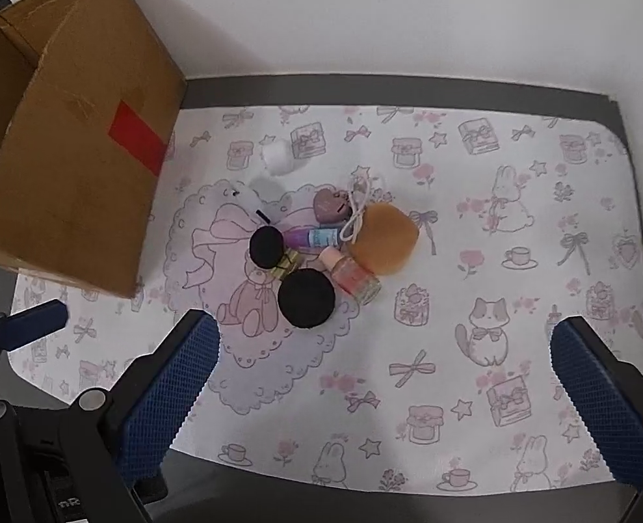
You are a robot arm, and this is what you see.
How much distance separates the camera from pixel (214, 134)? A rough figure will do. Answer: 46 cm
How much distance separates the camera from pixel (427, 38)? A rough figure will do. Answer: 37 cm
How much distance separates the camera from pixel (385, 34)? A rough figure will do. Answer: 37 cm
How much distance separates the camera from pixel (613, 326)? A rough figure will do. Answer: 32 cm
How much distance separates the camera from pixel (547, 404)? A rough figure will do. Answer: 32 cm
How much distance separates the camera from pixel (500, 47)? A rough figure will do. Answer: 35 cm
